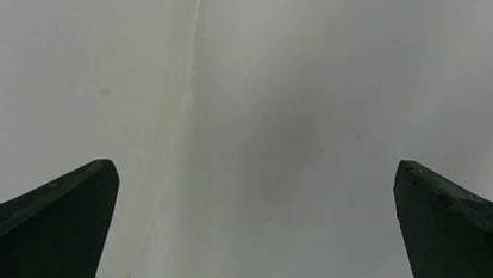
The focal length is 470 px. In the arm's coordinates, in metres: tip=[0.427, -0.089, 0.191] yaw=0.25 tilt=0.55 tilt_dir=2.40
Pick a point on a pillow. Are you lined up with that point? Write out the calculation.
Pillow: pixel (363, 127)
Going straight down, the gripper lands at: (350, 37)
Error right in the picture ≈ 0.013 m
Error up in the picture ≈ -0.059 m
Picture right, in the arm's axes = (cos(yaw), sin(yaw)) = (cos(0.25), sin(0.25)) = (0.969, 0.247)
Picture up, in the arm's axes = (-sin(yaw), cos(yaw)) = (-0.247, 0.969)
Move = error right * picture right + error up * picture up = 0.013 * (0.969, 0.247) + (-0.059) * (-0.247, 0.969) = (0.027, -0.054) m
New position = tip + move = (0.427, -0.089) + (0.027, -0.054) = (0.454, -0.143) m
Distance to move = sqrt(0.027^2 + (-0.054)^2) = 0.060 m
Lined up (within 0.02 m)? 0.060 >= 0.02, so no
